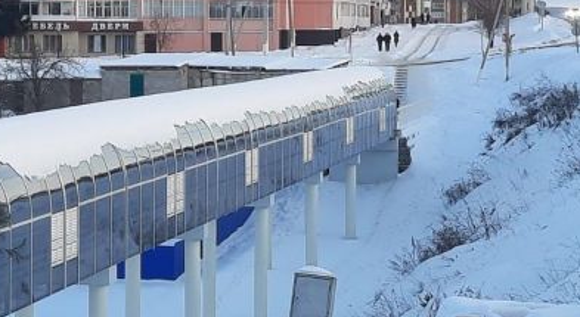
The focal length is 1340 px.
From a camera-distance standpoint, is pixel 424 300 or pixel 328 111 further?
pixel 328 111

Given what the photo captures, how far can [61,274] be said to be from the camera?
19285 millimetres

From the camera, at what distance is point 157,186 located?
22994mm

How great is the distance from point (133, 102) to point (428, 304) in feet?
22.1

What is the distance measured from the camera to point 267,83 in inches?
1334

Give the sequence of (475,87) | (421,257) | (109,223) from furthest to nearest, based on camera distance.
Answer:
(475,87) → (421,257) → (109,223)

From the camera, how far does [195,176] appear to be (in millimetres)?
25035

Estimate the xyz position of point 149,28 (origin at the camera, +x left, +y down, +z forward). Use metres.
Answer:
(8.28, -7.67, 78.97)

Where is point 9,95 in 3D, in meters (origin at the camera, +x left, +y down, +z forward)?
(12.12, -2.74, 57.71)

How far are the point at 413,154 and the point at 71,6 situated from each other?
1468 inches

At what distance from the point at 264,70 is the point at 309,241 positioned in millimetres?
19604

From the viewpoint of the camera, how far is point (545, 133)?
43.2 metres

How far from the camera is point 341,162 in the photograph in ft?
129

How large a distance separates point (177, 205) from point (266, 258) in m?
6.88

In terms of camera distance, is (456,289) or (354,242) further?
(354,242)

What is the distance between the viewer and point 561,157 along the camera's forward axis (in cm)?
3770

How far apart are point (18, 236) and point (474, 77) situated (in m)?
47.6

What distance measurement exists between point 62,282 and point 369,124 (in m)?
23.4

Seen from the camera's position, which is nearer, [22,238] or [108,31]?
[22,238]

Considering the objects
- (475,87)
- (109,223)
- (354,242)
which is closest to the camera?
(109,223)

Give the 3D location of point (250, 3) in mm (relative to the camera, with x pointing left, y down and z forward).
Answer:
(2248, -8746, 75529)

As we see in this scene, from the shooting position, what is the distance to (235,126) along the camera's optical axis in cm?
2768

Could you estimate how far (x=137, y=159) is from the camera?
2203 cm
